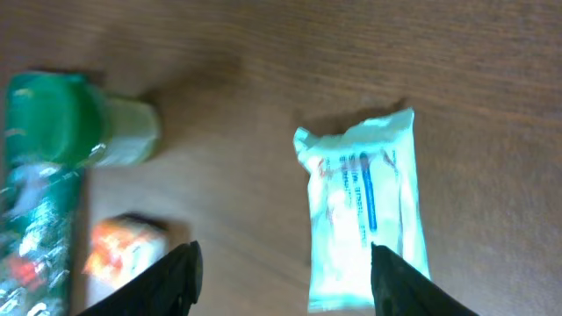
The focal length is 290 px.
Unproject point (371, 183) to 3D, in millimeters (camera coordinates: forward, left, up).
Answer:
(175, -57, -16)

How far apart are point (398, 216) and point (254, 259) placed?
12.4cm

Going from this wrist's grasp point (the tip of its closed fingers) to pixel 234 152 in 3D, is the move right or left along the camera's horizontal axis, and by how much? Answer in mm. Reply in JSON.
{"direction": "left", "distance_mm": 37}

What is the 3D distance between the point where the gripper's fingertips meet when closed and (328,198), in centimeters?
9.3

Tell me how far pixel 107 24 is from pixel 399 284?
365mm

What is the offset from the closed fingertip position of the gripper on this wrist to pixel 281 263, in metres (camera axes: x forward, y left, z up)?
(0.135, -0.003, -0.051)

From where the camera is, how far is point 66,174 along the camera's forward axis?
0.301m

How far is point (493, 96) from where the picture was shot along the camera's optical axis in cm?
18.1

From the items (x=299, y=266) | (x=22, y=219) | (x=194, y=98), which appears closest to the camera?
(x=299, y=266)

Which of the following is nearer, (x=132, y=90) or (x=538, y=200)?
(x=538, y=200)

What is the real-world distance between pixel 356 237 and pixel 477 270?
0.084 m

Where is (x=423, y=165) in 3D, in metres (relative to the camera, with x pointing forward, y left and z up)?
(0.195, -0.100, -0.006)

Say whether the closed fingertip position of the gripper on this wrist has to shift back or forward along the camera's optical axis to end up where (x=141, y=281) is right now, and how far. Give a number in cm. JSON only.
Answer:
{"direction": "back", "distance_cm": 2.7}

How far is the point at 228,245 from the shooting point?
0.247m

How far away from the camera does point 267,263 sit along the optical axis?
0.234 metres

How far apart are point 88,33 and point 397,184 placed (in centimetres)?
35.6

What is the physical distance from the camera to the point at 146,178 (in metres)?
0.281

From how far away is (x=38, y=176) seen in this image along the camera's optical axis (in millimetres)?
309

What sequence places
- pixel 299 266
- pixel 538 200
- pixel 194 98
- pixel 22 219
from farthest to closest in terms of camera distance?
pixel 22 219 → pixel 194 98 → pixel 299 266 → pixel 538 200

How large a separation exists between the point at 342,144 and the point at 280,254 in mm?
104

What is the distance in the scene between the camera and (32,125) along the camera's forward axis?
0.702 ft

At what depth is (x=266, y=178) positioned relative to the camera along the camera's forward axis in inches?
9.27

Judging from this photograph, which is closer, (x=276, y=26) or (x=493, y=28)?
(x=493, y=28)

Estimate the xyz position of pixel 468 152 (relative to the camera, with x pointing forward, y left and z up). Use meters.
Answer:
(0.186, -0.125, 0.003)

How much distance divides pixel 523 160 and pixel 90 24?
0.417 metres

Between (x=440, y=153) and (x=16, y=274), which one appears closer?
(x=440, y=153)

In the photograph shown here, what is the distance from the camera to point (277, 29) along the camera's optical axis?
23.5cm
